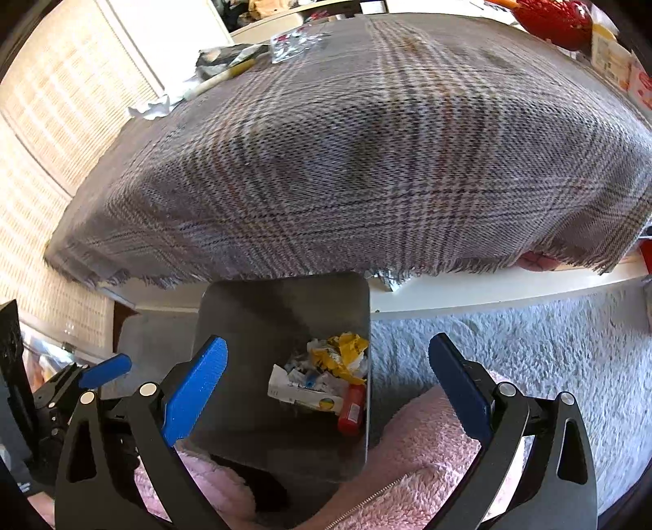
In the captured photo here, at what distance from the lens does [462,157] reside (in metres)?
0.109

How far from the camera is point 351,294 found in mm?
226

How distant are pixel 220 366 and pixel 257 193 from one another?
0.331ft

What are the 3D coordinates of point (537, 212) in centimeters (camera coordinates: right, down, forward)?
(15.9, -4.2, 13.5)

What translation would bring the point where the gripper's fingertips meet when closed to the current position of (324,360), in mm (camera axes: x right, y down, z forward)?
(-2, 98, 219)

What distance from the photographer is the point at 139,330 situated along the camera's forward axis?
58.1 centimetres

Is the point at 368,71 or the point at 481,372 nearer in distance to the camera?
the point at 481,372

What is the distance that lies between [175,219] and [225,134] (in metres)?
0.087

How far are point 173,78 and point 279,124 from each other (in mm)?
266

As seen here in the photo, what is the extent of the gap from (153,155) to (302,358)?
36.0 centimetres

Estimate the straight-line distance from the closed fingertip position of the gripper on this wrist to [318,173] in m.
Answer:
0.088

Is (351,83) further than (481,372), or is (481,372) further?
(351,83)

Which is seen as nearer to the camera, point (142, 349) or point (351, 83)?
point (351, 83)

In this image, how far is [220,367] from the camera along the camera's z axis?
0.100 metres

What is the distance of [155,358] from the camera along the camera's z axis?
1.708 ft

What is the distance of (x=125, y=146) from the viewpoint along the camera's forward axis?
0.864ft

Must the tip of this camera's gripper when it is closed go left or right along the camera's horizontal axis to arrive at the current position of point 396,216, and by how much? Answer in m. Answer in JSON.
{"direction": "right", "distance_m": 0.045}

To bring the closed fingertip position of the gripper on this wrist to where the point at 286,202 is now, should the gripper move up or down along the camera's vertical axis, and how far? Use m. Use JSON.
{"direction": "up", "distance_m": 0.077}

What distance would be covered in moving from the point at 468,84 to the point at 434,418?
30.5cm

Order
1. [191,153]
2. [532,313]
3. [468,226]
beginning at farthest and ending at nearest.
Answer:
1. [532,313]
2. [468,226]
3. [191,153]

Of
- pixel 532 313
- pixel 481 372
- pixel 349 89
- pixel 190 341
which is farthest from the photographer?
pixel 190 341

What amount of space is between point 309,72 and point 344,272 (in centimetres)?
17.5

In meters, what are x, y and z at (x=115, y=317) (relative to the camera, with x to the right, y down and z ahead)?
(-0.675, 0.158, 0.584)

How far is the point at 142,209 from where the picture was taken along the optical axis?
0.159 metres

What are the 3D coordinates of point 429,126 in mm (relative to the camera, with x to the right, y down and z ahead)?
(49, -66, 97)

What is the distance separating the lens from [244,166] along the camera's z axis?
0.415 ft

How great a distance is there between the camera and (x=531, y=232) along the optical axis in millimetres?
158
